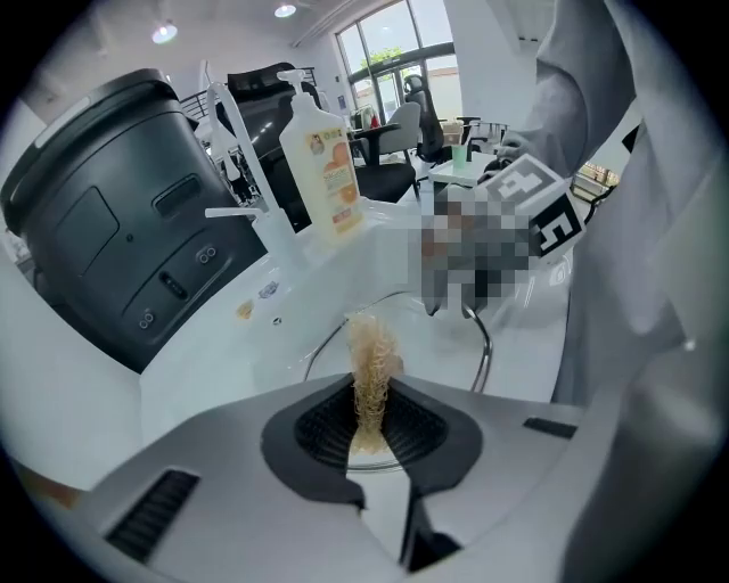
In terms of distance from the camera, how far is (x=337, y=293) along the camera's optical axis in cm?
36.1

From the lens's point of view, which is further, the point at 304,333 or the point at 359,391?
the point at 304,333

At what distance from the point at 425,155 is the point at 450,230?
186.9 cm

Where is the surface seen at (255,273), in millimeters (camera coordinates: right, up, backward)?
(-217, 32, -309)

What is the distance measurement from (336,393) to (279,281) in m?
0.27

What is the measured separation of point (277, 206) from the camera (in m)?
0.24

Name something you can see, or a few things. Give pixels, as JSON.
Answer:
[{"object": "fibre scrubber", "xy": [371, 359]}]

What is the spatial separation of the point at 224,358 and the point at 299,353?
0.14 metres

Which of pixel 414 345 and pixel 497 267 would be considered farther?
pixel 414 345

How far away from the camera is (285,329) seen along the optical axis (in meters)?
0.30

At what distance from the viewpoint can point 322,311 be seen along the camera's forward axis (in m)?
0.35

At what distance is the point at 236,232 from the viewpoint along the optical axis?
0.40m

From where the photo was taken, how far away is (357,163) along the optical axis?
93.5 cm

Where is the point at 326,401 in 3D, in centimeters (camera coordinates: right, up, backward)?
(-1.8, -5.2, -7.2)

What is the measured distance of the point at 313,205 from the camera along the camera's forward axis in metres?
0.29

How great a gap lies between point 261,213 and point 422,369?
37.5cm

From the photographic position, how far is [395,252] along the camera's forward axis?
375 millimetres

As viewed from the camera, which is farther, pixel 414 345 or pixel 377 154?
pixel 377 154
